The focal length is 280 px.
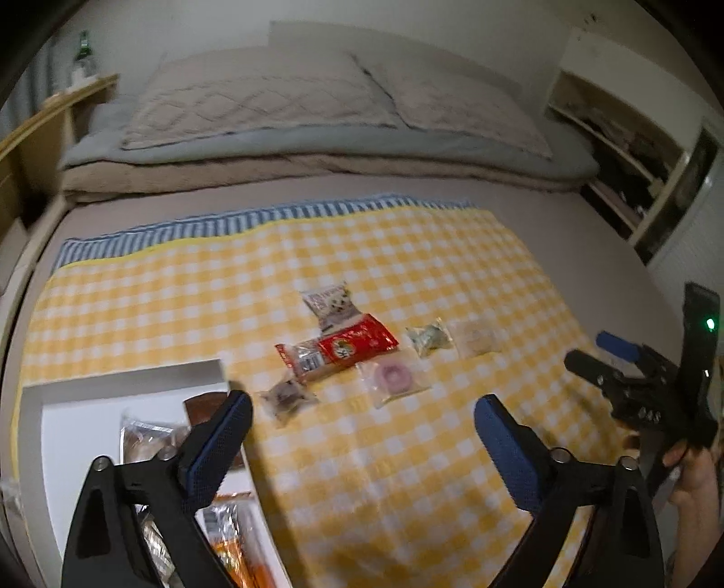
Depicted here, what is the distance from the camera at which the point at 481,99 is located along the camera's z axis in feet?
2.195

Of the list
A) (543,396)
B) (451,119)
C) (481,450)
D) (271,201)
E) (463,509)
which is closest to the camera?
(463,509)

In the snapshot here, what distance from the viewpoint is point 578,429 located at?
0.277m

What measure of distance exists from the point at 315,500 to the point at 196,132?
686mm

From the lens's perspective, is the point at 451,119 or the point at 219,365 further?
the point at 451,119

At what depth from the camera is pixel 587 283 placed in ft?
1.622

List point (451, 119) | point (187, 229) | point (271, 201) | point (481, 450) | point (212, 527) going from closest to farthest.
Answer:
1. point (212, 527)
2. point (481, 450)
3. point (187, 229)
4. point (271, 201)
5. point (451, 119)

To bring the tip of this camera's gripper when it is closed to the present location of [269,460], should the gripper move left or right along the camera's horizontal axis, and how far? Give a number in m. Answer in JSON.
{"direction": "left", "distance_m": 0.085}

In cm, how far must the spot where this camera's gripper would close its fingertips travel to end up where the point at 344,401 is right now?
16.4

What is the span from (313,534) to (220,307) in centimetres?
27.8

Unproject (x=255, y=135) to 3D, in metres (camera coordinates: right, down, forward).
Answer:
(-0.223, -0.382, 0.491)

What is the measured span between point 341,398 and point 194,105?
0.677 meters

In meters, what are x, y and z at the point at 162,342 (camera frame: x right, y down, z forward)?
(-0.234, 0.034, 0.279)

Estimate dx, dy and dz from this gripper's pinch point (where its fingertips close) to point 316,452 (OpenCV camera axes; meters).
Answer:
(-0.041, 0.098, 0.116)

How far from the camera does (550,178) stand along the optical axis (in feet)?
2.588

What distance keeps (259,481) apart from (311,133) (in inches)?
24.89

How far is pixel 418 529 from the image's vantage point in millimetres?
208

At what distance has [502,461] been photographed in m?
0.078

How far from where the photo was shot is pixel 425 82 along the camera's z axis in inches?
24.53

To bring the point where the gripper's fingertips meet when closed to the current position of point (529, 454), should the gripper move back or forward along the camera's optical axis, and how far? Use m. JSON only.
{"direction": "back", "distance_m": 0.064}

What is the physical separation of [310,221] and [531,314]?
15.05 inches

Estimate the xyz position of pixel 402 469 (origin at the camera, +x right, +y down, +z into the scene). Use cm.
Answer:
(4.2, 15.2, 24.7)

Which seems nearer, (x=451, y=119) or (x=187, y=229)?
(x=187, y=229)

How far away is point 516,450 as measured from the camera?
7.2 centimetres

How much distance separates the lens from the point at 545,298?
0.421 metres

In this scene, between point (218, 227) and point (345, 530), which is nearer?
point (345, 530)

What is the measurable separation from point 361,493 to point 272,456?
0.297ft
